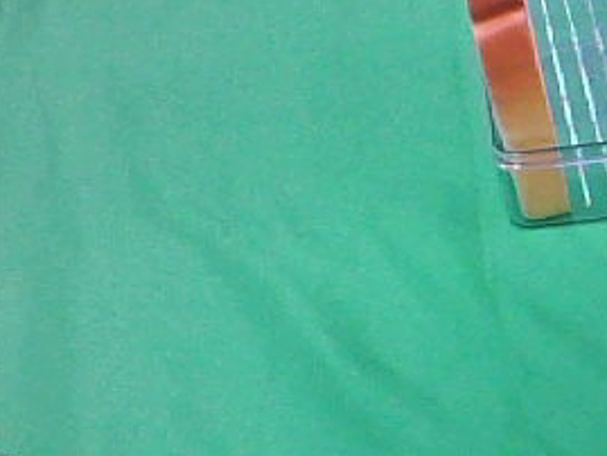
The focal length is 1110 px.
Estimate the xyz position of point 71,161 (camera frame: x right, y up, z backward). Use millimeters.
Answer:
(-103, 30, -519)

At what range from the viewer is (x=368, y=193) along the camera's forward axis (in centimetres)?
47.8

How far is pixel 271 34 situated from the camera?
555 millimetres

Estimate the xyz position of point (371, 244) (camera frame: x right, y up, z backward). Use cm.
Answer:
(2.8, -0.7, -46.0)

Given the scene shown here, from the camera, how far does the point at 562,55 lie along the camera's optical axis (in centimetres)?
51.3

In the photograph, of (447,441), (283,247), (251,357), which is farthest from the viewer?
(283,247)

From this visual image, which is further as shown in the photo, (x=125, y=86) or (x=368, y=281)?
(x=125, y=86)

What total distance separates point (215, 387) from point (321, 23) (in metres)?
0.209

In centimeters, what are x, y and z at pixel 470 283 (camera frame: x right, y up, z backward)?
(6.6, -2.2, -43.9)

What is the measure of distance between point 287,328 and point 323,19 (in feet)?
0.608

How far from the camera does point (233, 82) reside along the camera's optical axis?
53.7 cm

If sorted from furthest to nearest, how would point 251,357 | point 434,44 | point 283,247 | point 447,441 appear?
point 434,44
point 283,247
point 251,357
point 447,441

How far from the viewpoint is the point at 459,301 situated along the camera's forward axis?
0.434 m

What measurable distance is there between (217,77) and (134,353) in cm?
15.5

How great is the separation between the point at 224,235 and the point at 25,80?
0.149 meters

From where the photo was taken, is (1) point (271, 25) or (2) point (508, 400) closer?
(2) point (508, 400)

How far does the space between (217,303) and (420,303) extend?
3.22 inches

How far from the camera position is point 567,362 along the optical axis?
1.338ft

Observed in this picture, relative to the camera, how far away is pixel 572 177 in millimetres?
429

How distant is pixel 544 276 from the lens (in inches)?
17.09

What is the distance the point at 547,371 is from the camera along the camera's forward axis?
0.407 m

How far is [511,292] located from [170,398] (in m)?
0.136

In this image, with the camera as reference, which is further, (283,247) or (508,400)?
(283,247)
